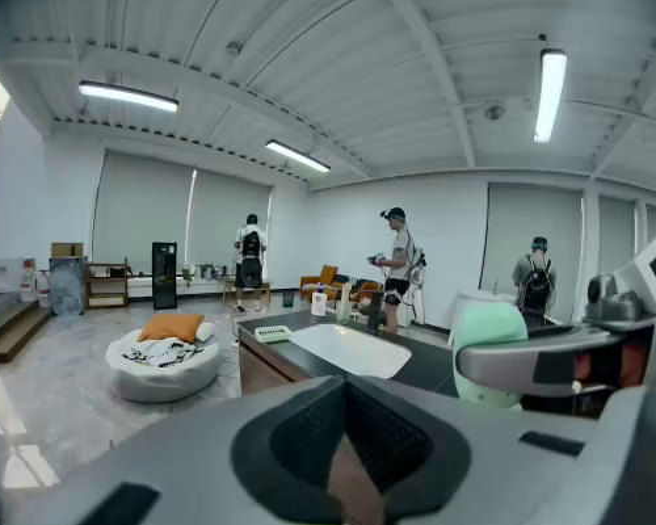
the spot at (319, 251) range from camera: 4.67 m.
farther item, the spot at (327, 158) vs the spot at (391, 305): The spot at (327, 158).
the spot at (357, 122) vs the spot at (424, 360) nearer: The spot at (424, 360).
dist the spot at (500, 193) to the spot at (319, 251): 3.74 m.
